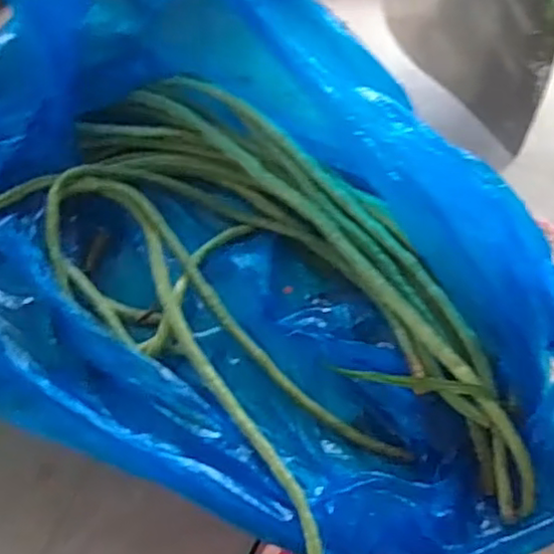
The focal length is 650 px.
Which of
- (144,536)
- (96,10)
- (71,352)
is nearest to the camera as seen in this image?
(71,352)

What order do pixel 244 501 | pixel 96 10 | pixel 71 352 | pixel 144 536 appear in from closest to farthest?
pixel 244 501, pixel 71 352, pixel 96 10, pixel 144 536

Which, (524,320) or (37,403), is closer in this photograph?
(524,320)

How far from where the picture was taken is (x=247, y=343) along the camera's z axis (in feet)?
1.17

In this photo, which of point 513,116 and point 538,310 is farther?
point 513,116

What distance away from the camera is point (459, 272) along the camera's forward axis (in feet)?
1.03

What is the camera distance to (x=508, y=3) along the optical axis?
0.40 meters

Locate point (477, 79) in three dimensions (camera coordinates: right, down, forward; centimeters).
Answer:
(12.6, -12.4, 39.7)

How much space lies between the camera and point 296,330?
1.146ft

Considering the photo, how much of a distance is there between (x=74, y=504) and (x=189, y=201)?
861 millimetres

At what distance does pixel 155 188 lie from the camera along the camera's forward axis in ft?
1.34

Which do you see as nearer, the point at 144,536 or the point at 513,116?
the point at 513,116

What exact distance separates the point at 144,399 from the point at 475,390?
0.17 meters

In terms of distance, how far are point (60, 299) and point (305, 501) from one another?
0.546ft

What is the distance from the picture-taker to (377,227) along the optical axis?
0.36 m

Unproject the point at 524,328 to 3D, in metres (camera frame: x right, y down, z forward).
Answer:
(0.117, 0.024, 0.298)

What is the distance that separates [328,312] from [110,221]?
0.15m

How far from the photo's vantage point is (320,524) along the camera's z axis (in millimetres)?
314

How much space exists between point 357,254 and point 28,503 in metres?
0.97

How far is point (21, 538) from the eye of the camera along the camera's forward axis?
110.6cm

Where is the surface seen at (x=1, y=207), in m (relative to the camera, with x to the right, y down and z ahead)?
(-0.152, -0.039, 0.383)

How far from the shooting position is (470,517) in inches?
12.51

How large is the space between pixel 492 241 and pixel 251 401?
0.16 metres
